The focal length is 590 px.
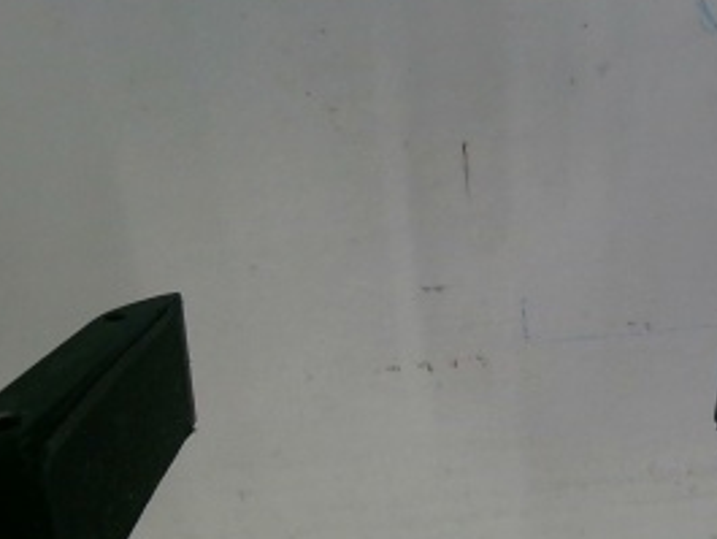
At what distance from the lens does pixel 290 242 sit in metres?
0.19

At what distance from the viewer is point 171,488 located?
0.23m

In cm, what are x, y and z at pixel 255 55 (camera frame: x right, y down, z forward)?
(-2.9, -6.2, 17.3)

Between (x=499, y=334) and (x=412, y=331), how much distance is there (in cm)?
2.8

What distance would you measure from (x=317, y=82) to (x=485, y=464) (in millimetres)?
138

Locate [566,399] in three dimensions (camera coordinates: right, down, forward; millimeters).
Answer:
(69, 43, 189)

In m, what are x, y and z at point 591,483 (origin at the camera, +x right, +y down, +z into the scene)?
(0.081, 0.074, 0.197)

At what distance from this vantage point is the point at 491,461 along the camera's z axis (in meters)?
0.20

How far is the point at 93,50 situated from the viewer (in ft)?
0.60

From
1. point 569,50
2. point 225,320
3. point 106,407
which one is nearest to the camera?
point 106,407

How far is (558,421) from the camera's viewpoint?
0.19 meters

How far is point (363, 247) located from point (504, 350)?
0.185ft

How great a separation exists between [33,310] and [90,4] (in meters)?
0.11

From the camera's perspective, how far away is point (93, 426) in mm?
69

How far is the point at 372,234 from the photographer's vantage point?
18.4 centimetres

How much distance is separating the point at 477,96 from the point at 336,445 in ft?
0.42

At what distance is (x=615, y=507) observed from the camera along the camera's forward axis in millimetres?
198

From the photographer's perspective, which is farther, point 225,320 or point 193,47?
point 225,320

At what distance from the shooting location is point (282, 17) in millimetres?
169

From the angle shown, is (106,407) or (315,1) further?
(315,1)

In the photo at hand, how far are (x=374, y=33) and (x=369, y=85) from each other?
0.54 inches

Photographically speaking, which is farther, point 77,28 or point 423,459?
point 423,459

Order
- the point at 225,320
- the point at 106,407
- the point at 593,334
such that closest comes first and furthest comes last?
the point at 106,407, the point at 593,334, the point at 225,320
